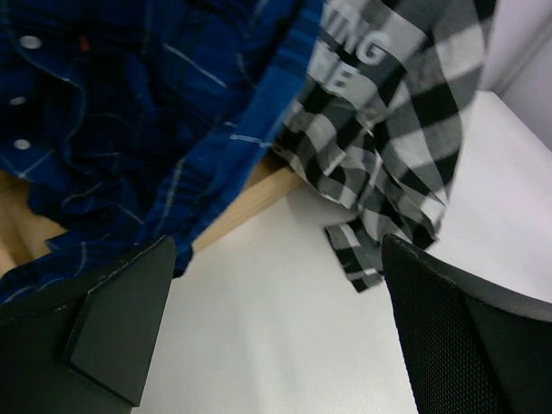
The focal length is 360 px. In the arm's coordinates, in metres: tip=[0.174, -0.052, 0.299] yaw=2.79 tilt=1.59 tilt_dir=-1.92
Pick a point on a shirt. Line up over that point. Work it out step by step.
Shirt: pixel (135, 97)
Where the gripper would land: (218, 396)
Error right in the picture ≈ -0.124 m
Error up in the picture ≈ 0.226 m
Picture right, in the arm's axes = (cos(yaw), sin(yaw)) = (cos(2.79), sin(2.79)) = (-0.939, 0.344)
Picture up, in the arm's axes = (-sin(yaw), cos(yaw)) = (-0.344, -0.939)
Move = error right × picture right + error up × picture up = -0.124 × (-0.939, 0.344) + 0.226 × (-0.344, -0.939) = (0.039, -0.255) m
Target = tip + move = (0.174, -0.052) + (0.039, -0.255) = (0.213, -0.307) m
Distance to move = √(0.039² + (-0.255)²) = 0.258 m
Lined up to begin with (within 0.02 m)? 0.258 ≥ 0.02, so no
